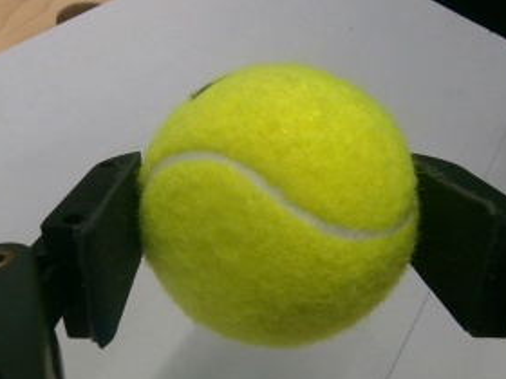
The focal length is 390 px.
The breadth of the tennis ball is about 65 mm.
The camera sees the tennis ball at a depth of 79 mm.
